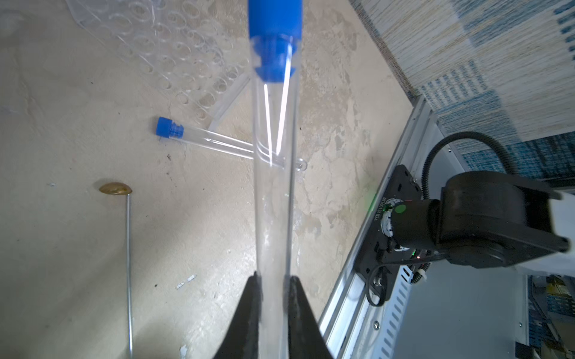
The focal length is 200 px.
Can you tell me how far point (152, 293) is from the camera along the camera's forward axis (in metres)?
0.158

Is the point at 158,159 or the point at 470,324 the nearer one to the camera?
the point at 158,159

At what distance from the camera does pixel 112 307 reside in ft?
0.477

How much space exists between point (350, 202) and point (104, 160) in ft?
0.898

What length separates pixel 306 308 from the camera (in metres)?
0.072

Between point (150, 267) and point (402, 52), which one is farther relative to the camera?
point (402, 52)

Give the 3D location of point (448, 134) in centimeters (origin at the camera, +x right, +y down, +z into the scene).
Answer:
(40.9, -8.6, 47.6)

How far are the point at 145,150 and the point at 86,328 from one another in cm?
12.4

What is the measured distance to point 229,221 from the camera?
19.7cm

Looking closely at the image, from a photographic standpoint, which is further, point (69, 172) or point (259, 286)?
point (69, 172)

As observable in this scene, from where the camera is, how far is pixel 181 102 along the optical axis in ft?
0.636

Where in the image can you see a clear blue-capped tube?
(273, 156)

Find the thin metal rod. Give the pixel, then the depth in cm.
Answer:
(128, 264), 15.3 cm

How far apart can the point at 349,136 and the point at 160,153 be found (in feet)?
0.828

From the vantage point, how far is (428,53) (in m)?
0.400

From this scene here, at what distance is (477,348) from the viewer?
1.200 feet

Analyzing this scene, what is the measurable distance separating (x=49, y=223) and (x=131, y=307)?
0.079 m

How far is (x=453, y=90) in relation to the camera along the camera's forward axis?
1.362 feet

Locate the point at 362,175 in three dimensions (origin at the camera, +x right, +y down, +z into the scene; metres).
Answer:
(0.131, 0.003, 0.305)
